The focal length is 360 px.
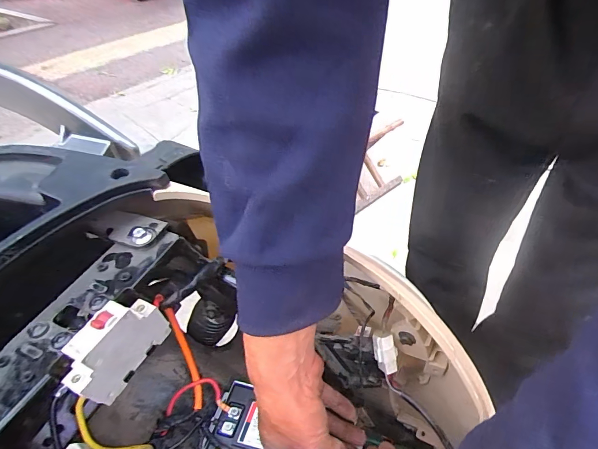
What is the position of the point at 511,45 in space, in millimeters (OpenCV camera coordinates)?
(228, -189, 381)

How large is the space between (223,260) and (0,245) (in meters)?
0.163

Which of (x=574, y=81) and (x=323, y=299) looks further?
(x=574, y=81)

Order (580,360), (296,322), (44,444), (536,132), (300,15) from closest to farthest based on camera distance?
1. (580,360)
2. (300,15)
3. (296,322)
4. (44,444)
5. (536,132)

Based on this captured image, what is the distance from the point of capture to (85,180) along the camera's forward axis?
0.331 m

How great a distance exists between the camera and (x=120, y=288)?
0.308 metres

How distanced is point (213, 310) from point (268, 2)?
12.67 inches

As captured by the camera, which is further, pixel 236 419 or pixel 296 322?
pixel 236 419

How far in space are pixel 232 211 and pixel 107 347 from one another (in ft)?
0.468

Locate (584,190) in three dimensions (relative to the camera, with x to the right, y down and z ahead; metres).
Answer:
(0.314, -0.037, 0.369)

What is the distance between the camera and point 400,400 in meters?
0.468

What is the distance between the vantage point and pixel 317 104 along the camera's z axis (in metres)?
0.204

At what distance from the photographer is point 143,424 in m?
0.393

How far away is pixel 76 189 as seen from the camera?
1.069 ft

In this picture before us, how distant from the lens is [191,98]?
2516mm

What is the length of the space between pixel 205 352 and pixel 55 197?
25.5 centimetres

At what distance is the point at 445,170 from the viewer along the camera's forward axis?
516mm

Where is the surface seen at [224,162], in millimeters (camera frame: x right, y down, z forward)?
(-42, -35, 222)

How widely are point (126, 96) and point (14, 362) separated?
261.8 cm

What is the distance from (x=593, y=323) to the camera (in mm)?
148

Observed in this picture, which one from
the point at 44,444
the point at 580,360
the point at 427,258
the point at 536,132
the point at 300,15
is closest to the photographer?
the point at 580,360

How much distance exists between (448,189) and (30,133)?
234.4 centimetres

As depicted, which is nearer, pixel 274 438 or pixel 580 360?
pixel 580 360
